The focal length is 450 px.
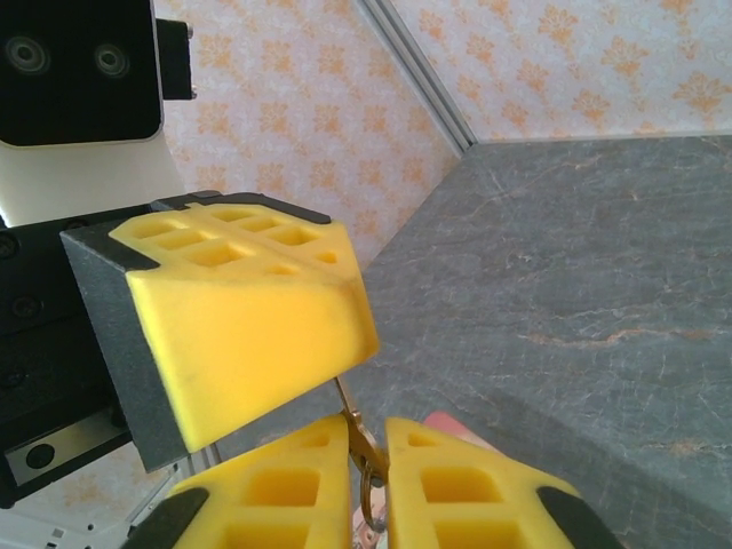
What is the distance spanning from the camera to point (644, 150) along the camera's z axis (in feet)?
1.810

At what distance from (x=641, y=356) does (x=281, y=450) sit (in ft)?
1.335

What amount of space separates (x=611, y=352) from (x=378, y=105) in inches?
22.84

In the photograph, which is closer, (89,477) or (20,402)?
(20,402)

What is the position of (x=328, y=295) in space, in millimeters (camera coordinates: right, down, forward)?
(-7, 4, 75)

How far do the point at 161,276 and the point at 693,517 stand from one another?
1.239 feet

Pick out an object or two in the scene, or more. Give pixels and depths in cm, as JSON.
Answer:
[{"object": "key", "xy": [358, 432], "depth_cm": 8.7}]

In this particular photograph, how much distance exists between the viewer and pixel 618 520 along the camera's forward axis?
12.76 inches

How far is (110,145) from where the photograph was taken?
5.06 inches

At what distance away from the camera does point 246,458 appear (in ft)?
0.240

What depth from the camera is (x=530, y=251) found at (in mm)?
564

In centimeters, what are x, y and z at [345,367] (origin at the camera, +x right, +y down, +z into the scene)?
(-0.4, 1.7, 7.7)

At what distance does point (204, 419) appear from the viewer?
7.6 cm

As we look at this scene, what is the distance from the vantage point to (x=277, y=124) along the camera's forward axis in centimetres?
72.5

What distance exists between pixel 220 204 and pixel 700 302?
0.429m

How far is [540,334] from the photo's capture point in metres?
0.473

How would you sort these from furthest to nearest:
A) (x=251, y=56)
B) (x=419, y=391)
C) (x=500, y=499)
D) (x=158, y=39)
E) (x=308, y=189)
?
(x=308, y=189)
(x=251, y=56)
(x=419, y=391)
(x=158, y=39)
(x=500, y=499)

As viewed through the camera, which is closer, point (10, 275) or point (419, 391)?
point (10, 275)
